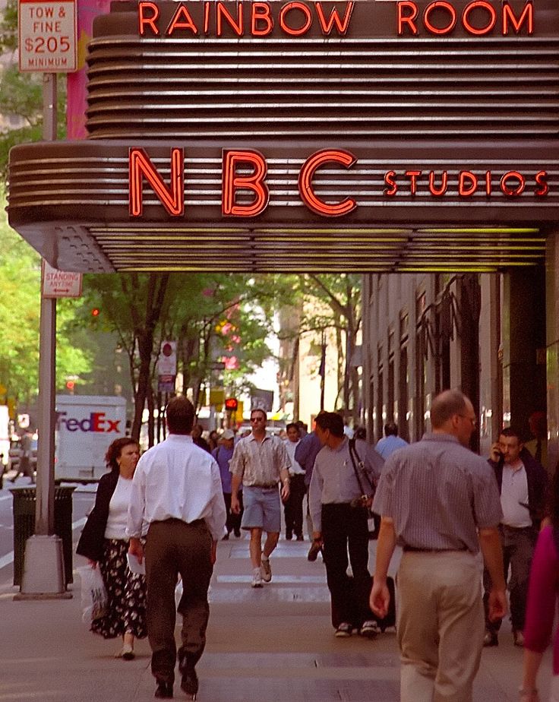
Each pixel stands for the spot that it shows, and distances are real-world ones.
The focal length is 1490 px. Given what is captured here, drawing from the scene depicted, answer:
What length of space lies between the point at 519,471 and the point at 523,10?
567cm

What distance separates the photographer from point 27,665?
11.1m

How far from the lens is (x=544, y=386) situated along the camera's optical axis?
59.7 feet

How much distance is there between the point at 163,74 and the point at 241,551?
9.28 meters

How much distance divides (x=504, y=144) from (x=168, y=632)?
6.72 meters

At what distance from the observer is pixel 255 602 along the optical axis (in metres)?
15.5

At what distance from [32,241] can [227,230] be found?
6.86 feet

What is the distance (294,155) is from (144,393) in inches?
726

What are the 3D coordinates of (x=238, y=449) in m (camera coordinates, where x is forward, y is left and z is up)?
(17.75, 0.49, -1.17)

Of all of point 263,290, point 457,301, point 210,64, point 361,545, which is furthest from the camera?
point 263,290

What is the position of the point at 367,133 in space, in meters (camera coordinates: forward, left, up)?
(15.52, -0.92, 2.27)

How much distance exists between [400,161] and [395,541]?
7.53 meters

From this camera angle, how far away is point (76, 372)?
78500 mm

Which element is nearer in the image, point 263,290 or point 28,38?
point 28,38

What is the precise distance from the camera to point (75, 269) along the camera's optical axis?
17.2 m

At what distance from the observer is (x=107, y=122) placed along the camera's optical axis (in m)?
15.5

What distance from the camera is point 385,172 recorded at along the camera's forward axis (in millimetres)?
14375

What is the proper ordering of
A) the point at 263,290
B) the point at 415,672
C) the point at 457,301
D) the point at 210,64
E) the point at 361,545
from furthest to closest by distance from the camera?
the point at 263,290 → the point at 457,301 → the point at 210,64 → the point at 361,545 → the point at 415,672

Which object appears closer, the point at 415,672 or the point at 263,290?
the point at 415,672

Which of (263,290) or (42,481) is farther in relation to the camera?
(263,290)

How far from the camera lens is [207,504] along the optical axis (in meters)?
9.69

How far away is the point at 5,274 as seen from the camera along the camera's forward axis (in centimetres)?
7106

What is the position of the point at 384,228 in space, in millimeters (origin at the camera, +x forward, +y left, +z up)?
(14547, -1030, 1201)
